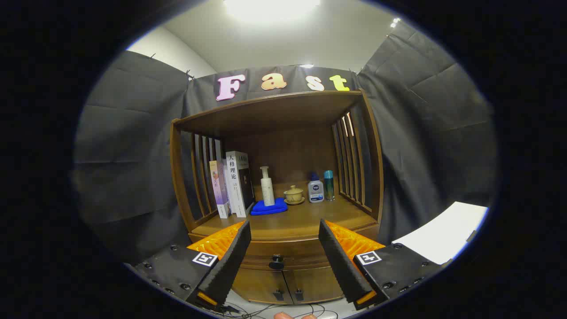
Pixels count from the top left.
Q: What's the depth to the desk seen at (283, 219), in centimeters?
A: Depth: 44.6 cm.
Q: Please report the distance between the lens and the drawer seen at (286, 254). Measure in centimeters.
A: About 30.9 cm.
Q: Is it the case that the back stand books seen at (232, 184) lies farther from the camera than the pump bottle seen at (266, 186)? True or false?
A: false
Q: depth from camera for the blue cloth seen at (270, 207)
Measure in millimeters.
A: Maybe 518 mm.
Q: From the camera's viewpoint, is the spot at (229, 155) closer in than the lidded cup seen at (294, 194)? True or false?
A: true
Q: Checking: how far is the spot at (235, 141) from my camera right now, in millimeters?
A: I'd estimate 695 mm.
